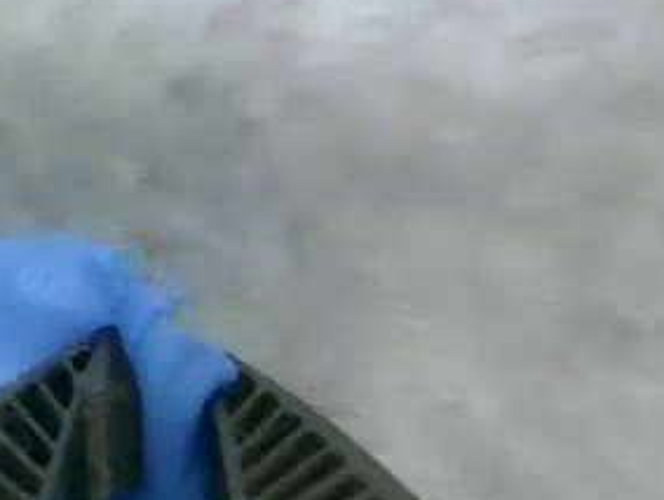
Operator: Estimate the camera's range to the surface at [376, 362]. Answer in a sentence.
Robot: Seen from the camera, the surface at [376, 362] lies at a depth of 254 millimetres.
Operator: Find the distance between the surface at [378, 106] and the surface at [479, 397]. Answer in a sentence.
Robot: Measured in 3D, the distance from the surface at [378, 106] to the surface at [479, 397] is 75 millimetres.
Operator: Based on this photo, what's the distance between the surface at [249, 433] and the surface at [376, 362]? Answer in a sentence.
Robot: From the surface at [249, 433] to the surface at [376, 362] it is 140 millimetres.
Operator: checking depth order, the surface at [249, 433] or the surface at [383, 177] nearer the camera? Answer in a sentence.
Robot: Weighing the surface at [249, 433] against the surface at [383, 177] for camera distance, the nearer is the surface at [249, 433].
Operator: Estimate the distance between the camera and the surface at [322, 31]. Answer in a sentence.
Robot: The range from the camera to the surface at [322, 31] is 239 millimetres.
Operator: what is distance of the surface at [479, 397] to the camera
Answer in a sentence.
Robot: The surface at [479, 397] has a depth from the camera of 262 millimetres.
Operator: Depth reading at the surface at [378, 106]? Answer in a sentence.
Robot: The distance between the lens and the surface at [378, 106] is 246 millimetres.
